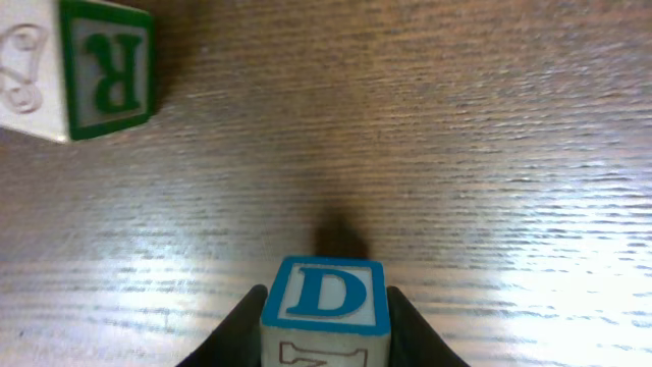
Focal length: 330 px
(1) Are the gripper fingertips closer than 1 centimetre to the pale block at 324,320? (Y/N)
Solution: N
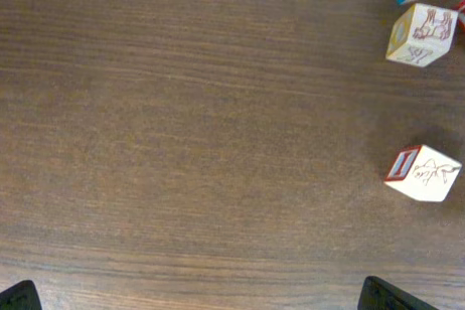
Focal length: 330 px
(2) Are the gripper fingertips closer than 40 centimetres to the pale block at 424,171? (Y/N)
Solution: Y
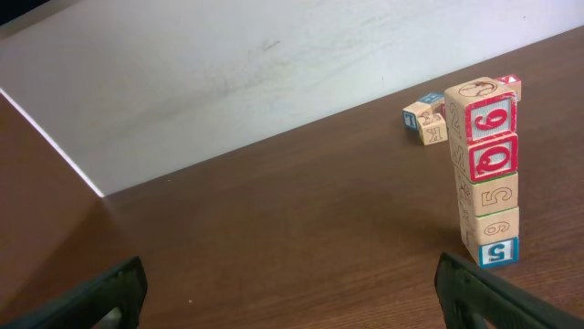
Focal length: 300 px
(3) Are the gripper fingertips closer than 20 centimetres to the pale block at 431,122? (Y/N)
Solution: N
